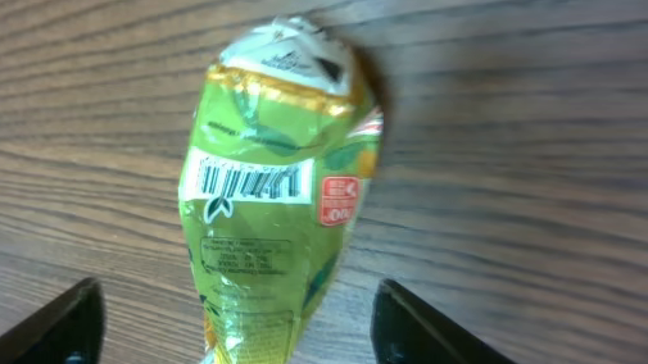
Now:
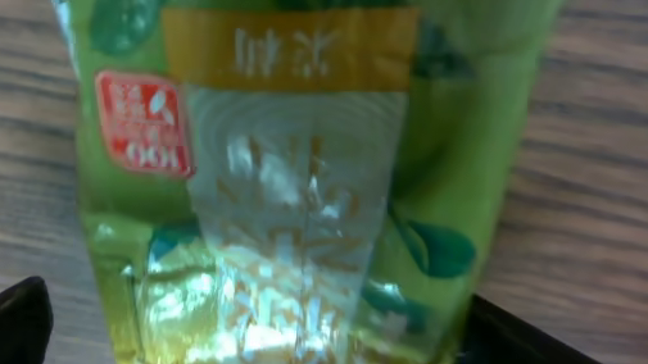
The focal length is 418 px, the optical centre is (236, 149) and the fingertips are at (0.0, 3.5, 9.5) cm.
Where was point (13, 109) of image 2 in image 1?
[178, 220]
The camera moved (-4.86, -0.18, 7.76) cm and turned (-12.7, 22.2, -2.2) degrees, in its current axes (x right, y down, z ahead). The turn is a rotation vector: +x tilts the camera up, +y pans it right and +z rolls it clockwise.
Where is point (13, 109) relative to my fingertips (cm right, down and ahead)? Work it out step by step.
Match in image 1: (178, 220)
Lens distortion: small, but there's too little parallax to triangulate reliably
Estimated depth: about 9.1 cm
Right of the camera = (x - centre x) * depth / focal length = (13 - 236) * 9.1 / 418 = -4.9 cm
Down from the camera = (y - centre y) * depth / focal length = (109 - 149) * 9.1 / 418 = -0.9 cm
Offset = (right, down, depth) - fingertips = (-4.9, -0.9, 9.1) - (0.0, 3.5, 9.5) = (-4.9, -4.4, -0.4) cm
Between the fingers? no
